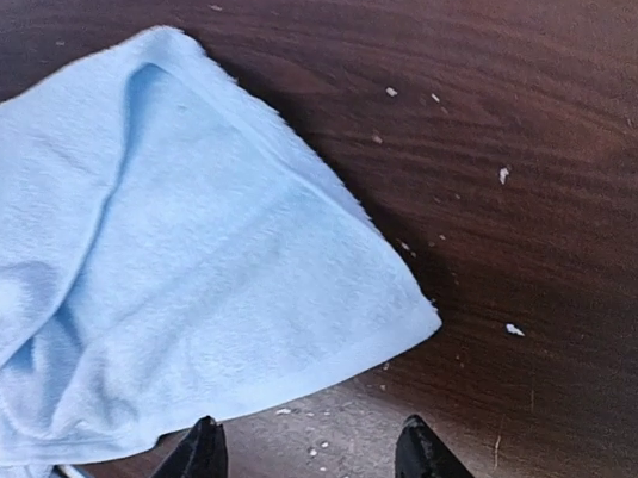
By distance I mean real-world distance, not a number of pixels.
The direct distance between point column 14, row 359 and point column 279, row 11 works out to 26.9 cm.
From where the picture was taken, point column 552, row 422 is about 14.9 cm away.
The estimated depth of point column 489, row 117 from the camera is 17.3 cm.
